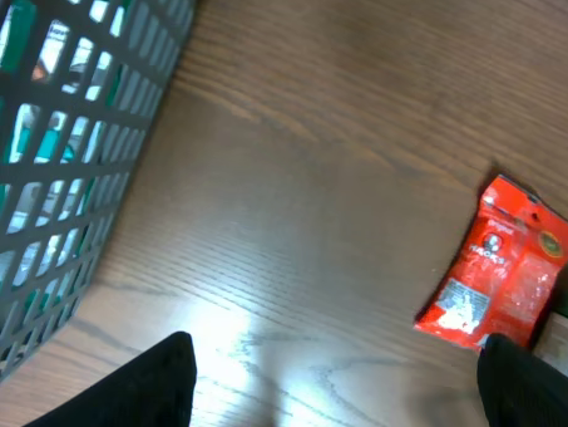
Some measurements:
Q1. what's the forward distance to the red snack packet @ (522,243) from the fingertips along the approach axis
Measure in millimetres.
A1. 258

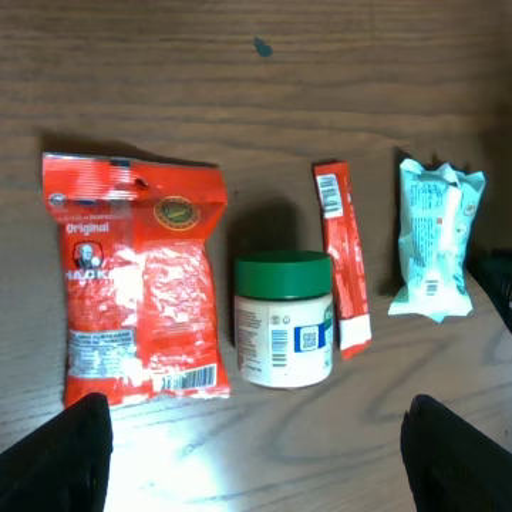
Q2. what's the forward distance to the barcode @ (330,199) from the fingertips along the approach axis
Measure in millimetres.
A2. 269

